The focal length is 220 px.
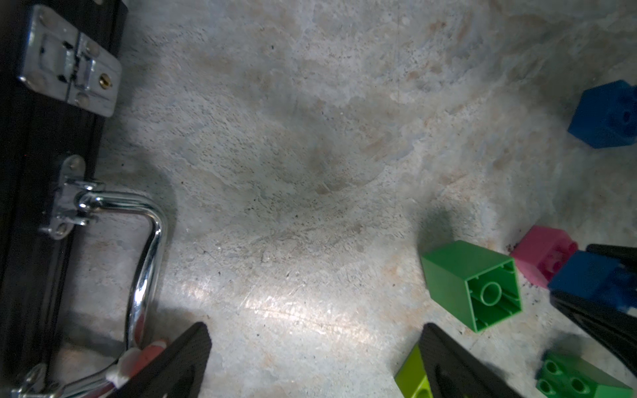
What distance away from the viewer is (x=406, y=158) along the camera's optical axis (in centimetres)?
15.3

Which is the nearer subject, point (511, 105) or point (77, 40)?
point (77, 40)

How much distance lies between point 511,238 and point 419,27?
0.159 metres

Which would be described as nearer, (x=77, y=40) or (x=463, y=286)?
(x=77, y=40)

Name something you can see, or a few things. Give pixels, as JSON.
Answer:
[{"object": "black case", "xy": [31, 179]}]

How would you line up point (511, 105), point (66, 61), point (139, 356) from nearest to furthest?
point (66, 61)
point (139, 356)
point (511, 105)

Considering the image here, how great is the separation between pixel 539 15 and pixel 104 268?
0.324m

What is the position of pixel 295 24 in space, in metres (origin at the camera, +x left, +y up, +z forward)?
(0.011, 0.100, 0.134)

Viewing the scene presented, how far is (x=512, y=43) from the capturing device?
15.6 centimetres

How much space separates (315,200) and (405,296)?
0.093 metres

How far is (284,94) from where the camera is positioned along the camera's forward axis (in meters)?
0.137

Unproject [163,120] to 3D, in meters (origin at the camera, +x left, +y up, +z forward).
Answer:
(0.086, 0.044, 0.128)

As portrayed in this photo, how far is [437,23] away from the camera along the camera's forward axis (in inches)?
5.79

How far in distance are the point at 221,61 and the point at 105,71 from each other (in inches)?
2.16

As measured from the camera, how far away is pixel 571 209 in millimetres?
177

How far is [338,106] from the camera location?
0.467ft

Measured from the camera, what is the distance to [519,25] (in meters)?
0.156

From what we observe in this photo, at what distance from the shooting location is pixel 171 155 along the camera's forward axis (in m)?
0.130
